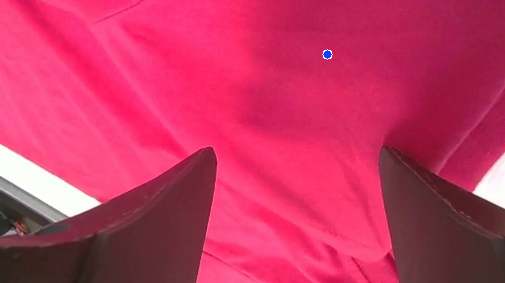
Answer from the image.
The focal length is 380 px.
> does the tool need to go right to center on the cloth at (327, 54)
yes
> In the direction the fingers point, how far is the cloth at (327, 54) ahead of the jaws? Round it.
3 centimetres
